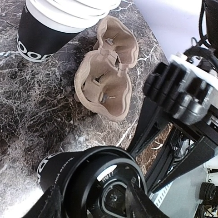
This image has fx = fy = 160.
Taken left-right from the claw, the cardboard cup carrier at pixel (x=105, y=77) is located 0.9 in to the right.
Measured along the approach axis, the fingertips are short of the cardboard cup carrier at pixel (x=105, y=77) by 8.1 in.
